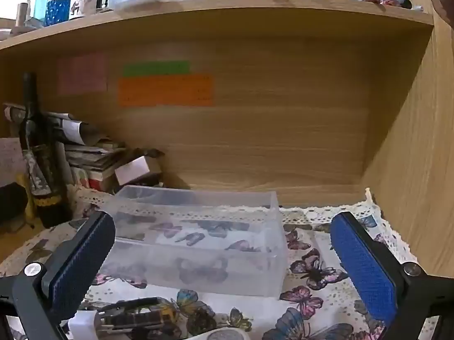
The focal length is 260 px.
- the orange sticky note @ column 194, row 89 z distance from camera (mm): 489
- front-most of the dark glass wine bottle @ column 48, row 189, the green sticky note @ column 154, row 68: dark glass wine bottle
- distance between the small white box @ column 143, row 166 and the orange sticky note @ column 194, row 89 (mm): 177
